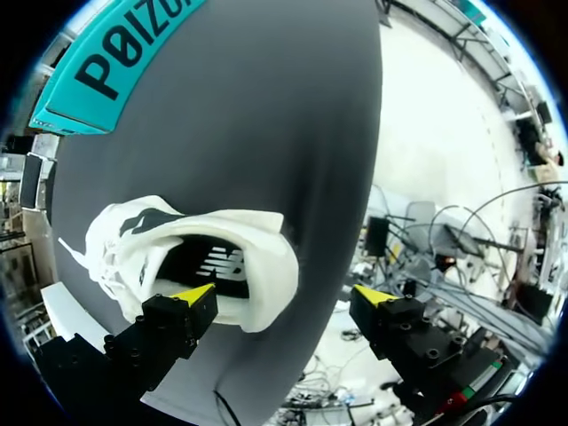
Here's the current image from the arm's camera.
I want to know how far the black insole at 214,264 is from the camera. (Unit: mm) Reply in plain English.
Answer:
The black insole at 214,264 has a depth from the camera of 158 mm.
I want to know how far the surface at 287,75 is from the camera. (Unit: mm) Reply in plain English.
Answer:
The surface at 287,75 has a depth from the camera of 190 mm.
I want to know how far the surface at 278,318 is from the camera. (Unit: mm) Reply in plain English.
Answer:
The surface at 278,318 has a depth from the camera of 209 mm.
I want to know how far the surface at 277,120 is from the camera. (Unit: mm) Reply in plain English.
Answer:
The surface at 277,120 has a depth from the camera of 194 mm.
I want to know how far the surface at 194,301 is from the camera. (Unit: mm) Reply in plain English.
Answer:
The surface at 194,301 has a depth from the camera of 77 mm.
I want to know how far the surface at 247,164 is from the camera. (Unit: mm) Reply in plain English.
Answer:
The surface at 247,164 has a depth from the camera of 197 mm.
